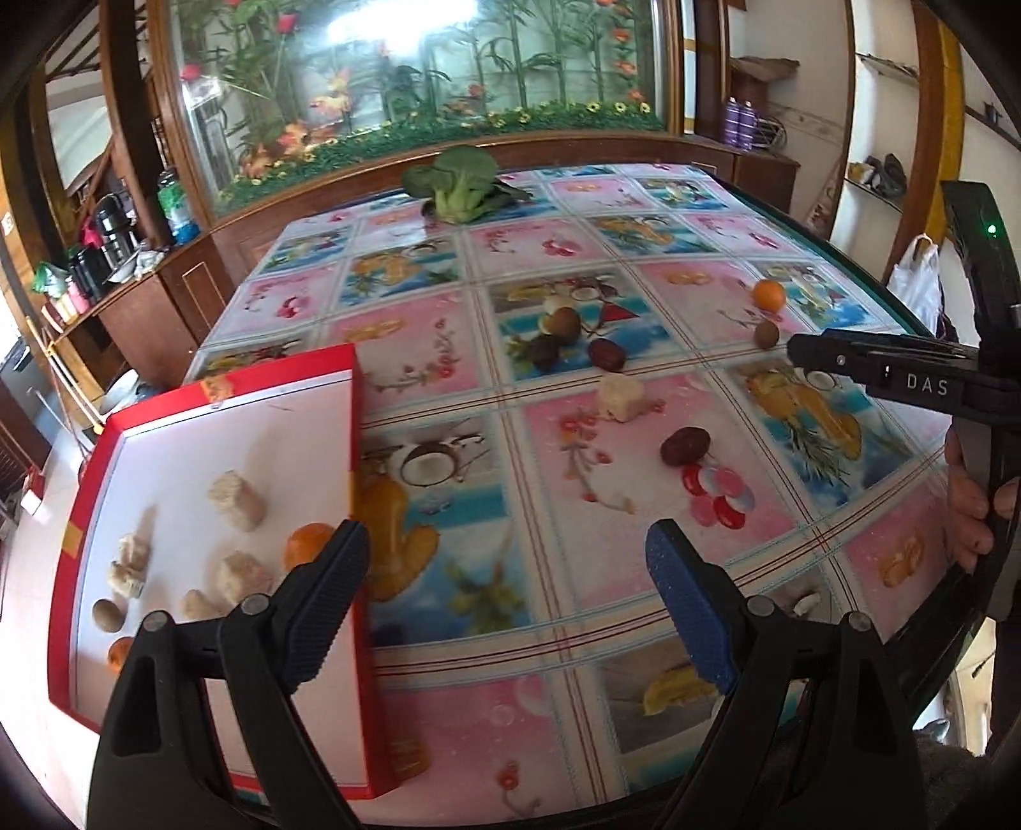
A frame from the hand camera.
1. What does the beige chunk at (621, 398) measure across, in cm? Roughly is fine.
~3 centimeters
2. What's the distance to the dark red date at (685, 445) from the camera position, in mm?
~190 millimeters
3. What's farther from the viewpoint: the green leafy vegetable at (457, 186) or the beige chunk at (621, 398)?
the green leafy vegetable
